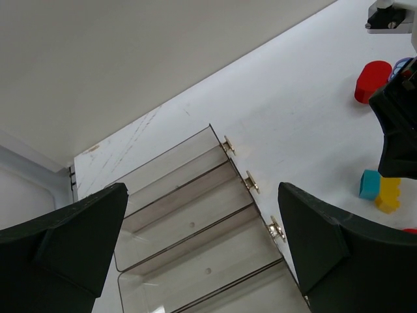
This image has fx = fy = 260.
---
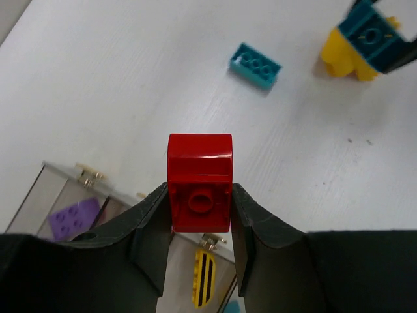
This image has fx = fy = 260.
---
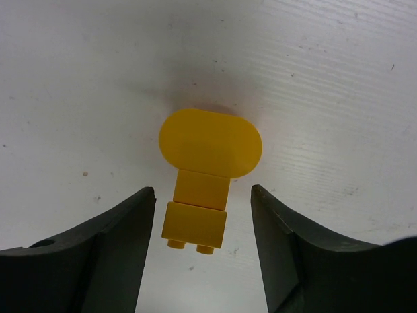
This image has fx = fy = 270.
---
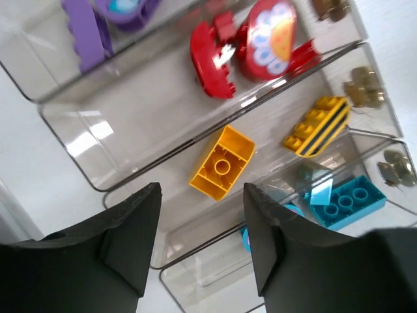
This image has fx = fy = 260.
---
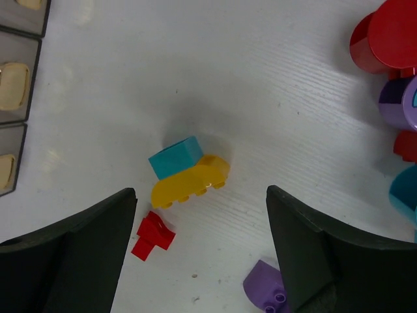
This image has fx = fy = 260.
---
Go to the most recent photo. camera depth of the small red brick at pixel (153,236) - 22.9 cm.
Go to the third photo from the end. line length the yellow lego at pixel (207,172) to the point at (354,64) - 11.3 cm.
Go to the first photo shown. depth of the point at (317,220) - 9.4 cm.
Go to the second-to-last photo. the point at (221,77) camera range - 20.6 cm.
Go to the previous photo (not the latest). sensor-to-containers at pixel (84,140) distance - 23.1 cm.
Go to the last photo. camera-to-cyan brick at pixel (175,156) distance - 18.9 cm.
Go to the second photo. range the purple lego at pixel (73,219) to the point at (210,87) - 24.1 cm.
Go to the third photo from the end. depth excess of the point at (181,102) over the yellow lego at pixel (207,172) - 3.0 cm.
